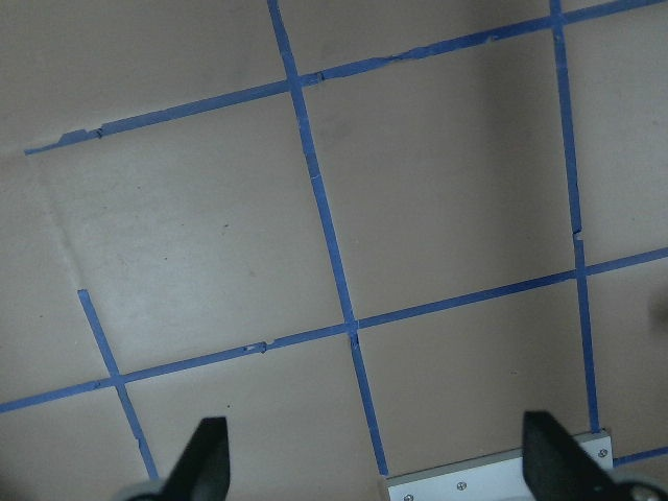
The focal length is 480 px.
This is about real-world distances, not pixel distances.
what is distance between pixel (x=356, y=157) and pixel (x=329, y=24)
roughly 115 millimeters
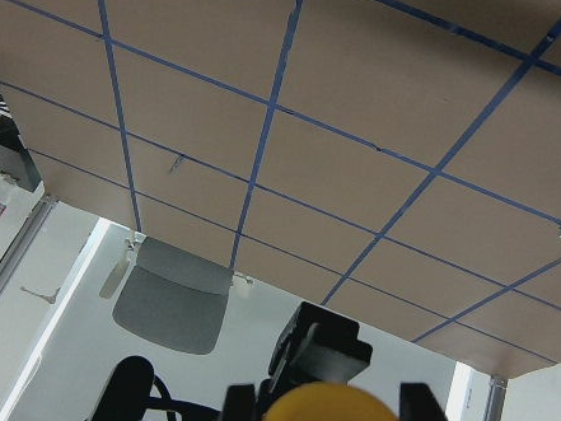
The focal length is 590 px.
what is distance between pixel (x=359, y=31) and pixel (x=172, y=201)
roughly 669 millimeters
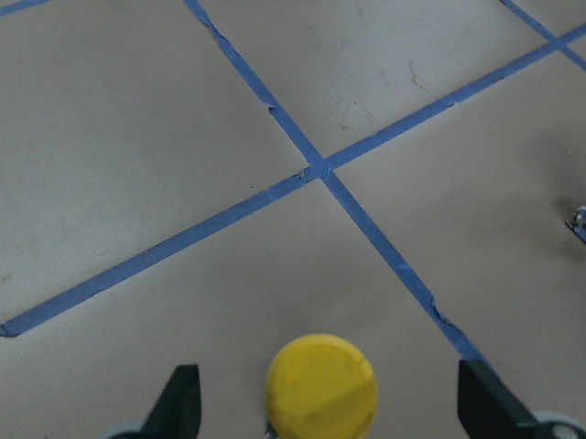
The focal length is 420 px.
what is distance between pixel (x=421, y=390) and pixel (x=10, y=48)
roughly 353 millimeters
